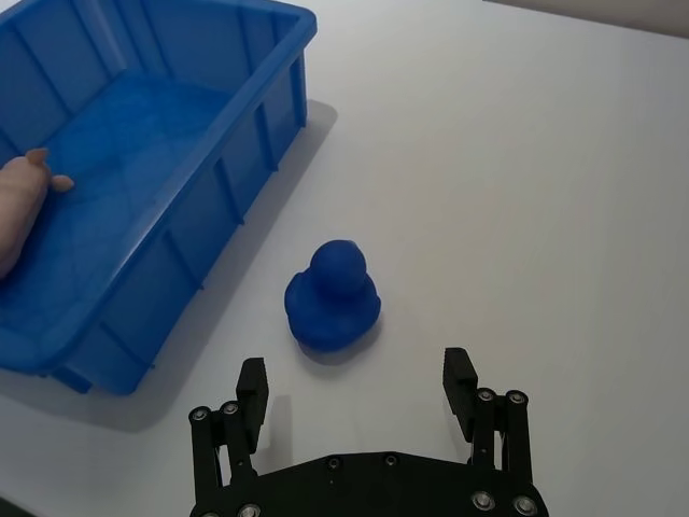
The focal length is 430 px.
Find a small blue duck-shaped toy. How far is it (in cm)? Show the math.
Pixel: (335, 302)
Endpoints: (312, 256), (347, 346)
Apparent size = √((347 - 312)² + (346 - 256)²) = 97 px
True size ≈ 4.6 cm
Depth = focal length · true size / apparent size = 430 · 4.6 / 97 = 20.4 cm
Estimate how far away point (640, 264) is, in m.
0.25
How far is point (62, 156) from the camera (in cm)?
28.6
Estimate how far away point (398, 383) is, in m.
0.21
